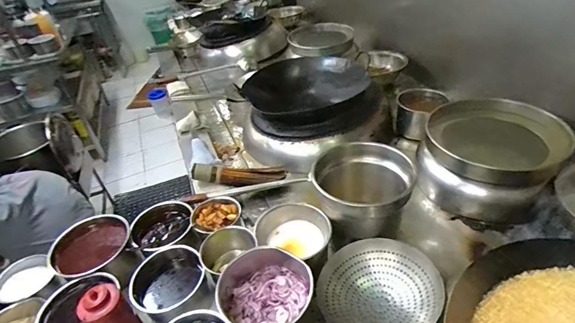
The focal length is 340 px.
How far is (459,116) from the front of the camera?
99.5cm

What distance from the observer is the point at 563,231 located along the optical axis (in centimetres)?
69.4

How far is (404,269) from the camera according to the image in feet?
2.387

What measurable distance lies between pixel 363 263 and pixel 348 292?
0.075 metres

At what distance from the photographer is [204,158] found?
1145mm

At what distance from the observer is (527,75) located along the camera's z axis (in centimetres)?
107.5

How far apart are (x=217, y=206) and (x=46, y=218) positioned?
79.1cm

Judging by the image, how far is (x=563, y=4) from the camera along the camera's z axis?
0.930 metres

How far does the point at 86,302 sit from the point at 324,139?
0.779m

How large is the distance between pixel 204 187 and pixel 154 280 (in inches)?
13.09

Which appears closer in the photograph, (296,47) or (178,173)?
(296,47)

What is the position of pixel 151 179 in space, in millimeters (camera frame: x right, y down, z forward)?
(-1060, 142, 2671)

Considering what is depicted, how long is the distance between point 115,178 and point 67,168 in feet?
2.633

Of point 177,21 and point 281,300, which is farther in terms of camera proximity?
point 177,21

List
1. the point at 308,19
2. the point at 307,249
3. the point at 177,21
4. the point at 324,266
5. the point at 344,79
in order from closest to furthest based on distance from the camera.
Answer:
the point at 324,266 → the point at 307,249 → the point at 344,79 → the point at 308,19 → the point at 177,21

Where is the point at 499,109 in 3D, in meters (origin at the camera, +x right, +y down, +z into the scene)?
(0.587, -0.144, 0.951)

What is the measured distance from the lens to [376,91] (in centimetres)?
114.8

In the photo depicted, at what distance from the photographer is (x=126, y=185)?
105.54 inches

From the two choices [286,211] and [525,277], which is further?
[286,211]

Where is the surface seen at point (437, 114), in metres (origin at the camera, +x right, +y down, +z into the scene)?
(0.448, -0.142, 1.029)

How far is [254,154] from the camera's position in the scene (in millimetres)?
1188

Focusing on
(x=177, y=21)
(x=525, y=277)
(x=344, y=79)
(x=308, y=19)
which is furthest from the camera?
(x=177, y=21)

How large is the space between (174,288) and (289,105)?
82.6 cm
